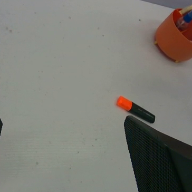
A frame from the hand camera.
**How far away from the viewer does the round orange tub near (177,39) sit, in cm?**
Approx. 61 centimetres.

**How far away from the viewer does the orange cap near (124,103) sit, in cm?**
Approx. 50 centimetres.

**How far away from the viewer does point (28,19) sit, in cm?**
Approx. 51 centimetres.

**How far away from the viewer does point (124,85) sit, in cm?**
Approx. 55 centimetres.

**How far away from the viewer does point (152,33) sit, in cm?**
Approx. 71 centimetres.

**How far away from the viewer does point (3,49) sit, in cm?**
Approx. 44 centimetres.

